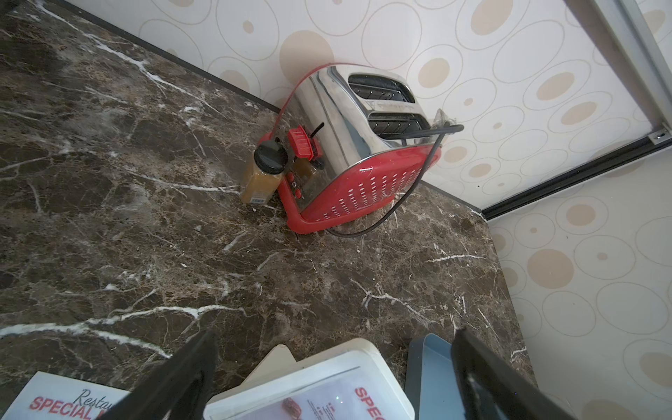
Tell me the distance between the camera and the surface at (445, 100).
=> That's 0.514 meters.
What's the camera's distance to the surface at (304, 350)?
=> It's about 0.334 meters away.
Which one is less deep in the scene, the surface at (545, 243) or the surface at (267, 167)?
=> The surface at (267, 167) is the nearer one.
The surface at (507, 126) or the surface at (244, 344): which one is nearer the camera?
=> That would be the surface at (244, 344).
